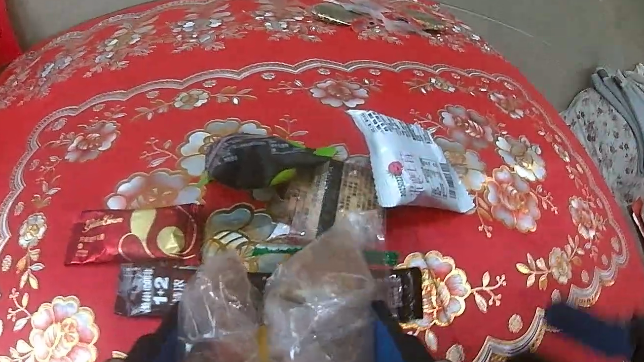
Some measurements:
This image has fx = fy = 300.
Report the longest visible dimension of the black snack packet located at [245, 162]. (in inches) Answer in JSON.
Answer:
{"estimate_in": 1.9}
